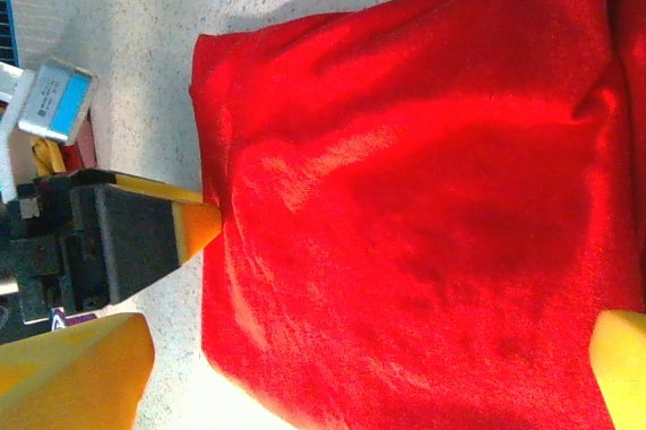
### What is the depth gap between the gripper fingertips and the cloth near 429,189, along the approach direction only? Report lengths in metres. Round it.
0.08

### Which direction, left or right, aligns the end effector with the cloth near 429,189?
right

